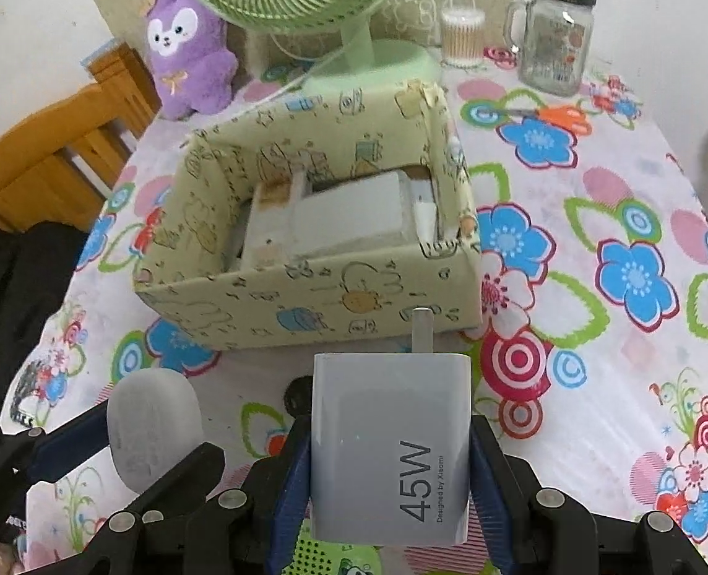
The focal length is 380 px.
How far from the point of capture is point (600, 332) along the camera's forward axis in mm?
233

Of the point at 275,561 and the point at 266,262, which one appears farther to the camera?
the point at 266,262

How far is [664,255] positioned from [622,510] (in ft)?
0.715

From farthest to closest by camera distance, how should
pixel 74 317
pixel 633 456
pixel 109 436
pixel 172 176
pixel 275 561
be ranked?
pixel 172 176 > pixel 74 317 > pixel 633 456 > pixel 109 436 > pixel 275 561

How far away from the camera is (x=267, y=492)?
7.8cm

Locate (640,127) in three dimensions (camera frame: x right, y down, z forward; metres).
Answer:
(0.334, -0.207, 0.333)

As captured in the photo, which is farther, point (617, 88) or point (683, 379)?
point (617, 88)

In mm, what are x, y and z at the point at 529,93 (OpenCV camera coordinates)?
(202, -242, 383)

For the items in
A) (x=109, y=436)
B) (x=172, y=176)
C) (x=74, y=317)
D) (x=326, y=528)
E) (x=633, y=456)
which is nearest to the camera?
(x=326, y=528)

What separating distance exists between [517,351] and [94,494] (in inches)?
14.74

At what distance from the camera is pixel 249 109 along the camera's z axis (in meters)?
0.463

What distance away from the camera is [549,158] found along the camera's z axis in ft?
1.059

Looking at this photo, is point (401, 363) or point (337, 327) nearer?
point (401, 363)

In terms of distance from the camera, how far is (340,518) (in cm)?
9.3

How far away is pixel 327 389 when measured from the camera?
107 millimetres

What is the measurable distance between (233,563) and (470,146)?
374mm

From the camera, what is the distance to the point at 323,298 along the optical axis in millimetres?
202

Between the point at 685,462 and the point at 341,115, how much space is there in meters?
0.360

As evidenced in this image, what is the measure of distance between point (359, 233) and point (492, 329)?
0.371 feet

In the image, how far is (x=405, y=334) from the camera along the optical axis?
26.1 centimetres

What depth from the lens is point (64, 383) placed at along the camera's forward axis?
31.0cm

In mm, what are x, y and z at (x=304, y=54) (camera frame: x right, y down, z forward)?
(-84, -360, 506)

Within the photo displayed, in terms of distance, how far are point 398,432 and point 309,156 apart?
0.834 ft
